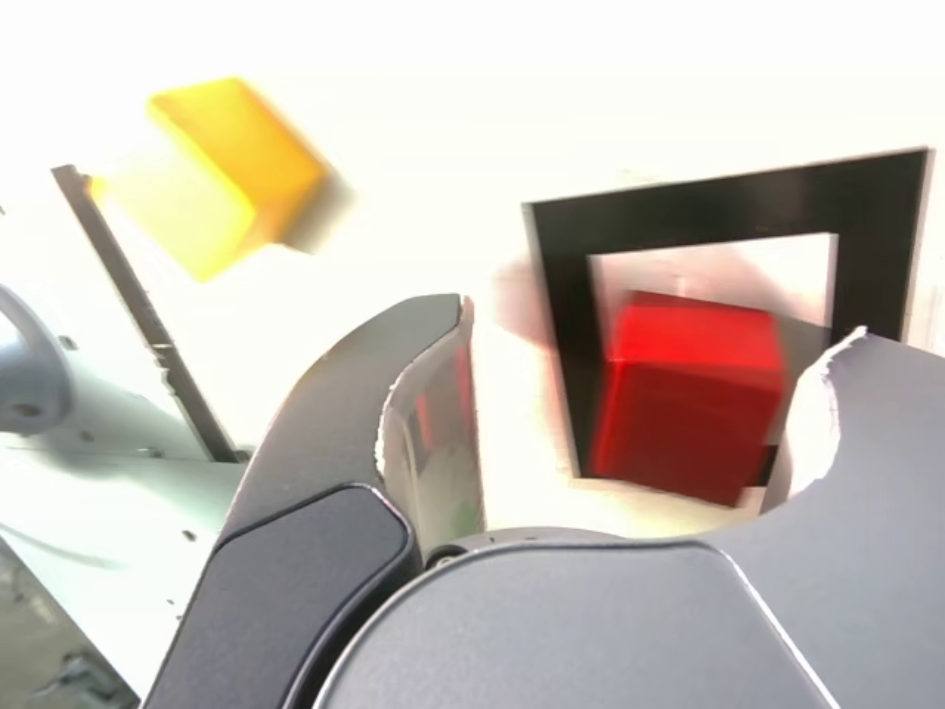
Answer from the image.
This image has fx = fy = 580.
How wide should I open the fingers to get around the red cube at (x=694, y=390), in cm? 4.0
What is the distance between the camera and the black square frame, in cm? 14.1
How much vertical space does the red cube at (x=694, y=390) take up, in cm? 4.2
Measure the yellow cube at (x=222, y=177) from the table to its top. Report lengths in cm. 4.2
